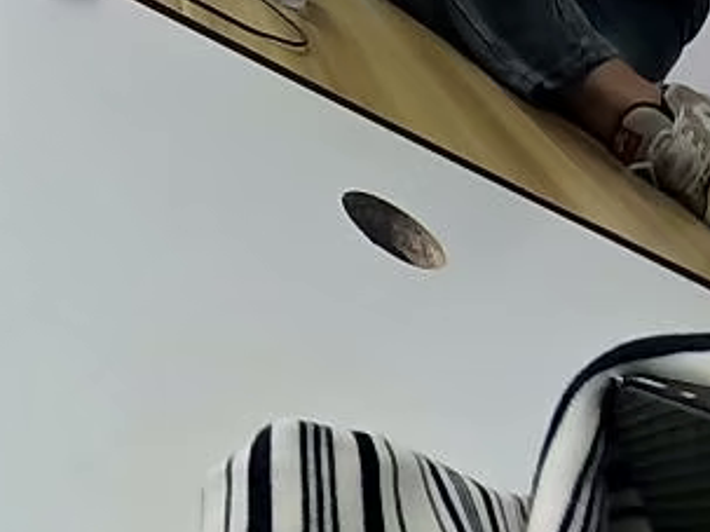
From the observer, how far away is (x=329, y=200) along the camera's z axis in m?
0.302

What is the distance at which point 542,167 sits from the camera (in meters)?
0.583

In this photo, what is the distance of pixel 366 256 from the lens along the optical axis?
0.278 meters

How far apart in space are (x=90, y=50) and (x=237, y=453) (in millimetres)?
201

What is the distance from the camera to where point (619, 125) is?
818 mm

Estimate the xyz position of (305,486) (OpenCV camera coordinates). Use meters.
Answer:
(-0.010, 0.046, 0.144)

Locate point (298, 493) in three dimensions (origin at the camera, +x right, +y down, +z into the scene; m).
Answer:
(-0.012, 0.047, 0.143)

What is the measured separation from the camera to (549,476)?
3.69 inches

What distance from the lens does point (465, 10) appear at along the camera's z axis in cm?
80.2

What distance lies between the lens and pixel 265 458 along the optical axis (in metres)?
0.149

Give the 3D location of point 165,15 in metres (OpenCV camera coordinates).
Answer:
(-0.095, -0.124, 0.364)

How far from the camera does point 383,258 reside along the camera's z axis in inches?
11.19

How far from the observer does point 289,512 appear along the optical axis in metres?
0.138

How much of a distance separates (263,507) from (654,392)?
82 millimetres
